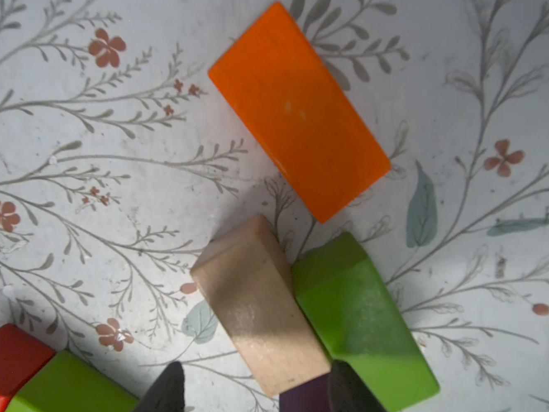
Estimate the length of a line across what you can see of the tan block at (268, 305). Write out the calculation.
True size ≈ 3.0 cm
Edge pixels: (225, 329), (292, 293)
Size in the image = √((292 − 225)² + (329 − 293)²) = 76 px
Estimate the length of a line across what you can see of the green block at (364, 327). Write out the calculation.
True size ≈ 3.0 cm
Edge pixels: (327, 350), (397, 308)
Size in the image = √((397 − 327)² + (350 − 308)²) = 82 px
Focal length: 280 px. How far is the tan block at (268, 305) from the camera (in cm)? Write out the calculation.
Depth = focal length × true size / size in the image = 280 × 3.0 / 76 = 11.1 cm
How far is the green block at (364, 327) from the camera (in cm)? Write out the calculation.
Depth = focal length × true size / size in the image = 280 × 3.0 / 82 = 10.2 cm
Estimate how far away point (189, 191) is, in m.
0.126
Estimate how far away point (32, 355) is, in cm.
14.1
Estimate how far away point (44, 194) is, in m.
0.131
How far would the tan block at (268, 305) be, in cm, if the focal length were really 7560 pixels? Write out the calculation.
Depth = focal length × true size / size in the image = 7560 × 3.0 / 76 = 298.4 cm
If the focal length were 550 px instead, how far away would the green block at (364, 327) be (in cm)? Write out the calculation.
Depth = focal length × true size / size in the image = 550 × 3.0 / 82 = 20.1 cm
